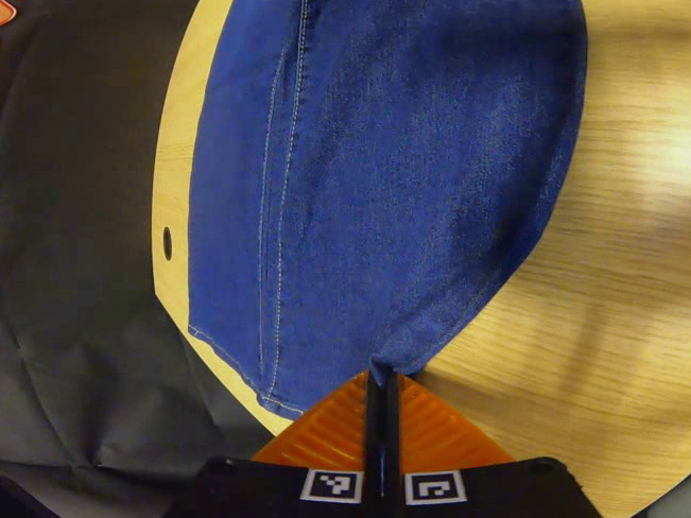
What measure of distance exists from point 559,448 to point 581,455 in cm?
1.0

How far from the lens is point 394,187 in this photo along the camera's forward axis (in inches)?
4.55

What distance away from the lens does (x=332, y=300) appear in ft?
0.473

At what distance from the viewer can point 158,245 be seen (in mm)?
332

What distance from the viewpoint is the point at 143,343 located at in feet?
1.185

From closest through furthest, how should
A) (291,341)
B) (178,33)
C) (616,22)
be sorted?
(616,22), (291,341), (178,33)

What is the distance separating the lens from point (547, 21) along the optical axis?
6.6cm

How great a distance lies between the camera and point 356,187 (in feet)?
0.415

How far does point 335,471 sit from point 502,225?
91 mm

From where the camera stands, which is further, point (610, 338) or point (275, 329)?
point (275, 329)

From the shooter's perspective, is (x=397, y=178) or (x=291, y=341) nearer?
(x=397, y=178)

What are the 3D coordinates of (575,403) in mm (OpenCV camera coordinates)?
(75, 57, 85)

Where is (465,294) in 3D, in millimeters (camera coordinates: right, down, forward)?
(40, 14, 108)

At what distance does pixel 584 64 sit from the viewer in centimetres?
6.6

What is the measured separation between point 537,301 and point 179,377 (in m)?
0.449

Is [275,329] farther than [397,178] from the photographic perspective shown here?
Yes

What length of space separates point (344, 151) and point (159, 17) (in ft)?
1.259

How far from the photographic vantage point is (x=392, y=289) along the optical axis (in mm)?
123

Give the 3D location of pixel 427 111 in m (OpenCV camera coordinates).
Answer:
(0.027, -0.056, 0.102)

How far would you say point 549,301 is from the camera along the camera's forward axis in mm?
90

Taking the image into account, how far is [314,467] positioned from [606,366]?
92mm

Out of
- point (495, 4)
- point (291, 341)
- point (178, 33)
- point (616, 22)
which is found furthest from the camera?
point (178, 33)

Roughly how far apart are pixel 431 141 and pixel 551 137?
0.039 meters
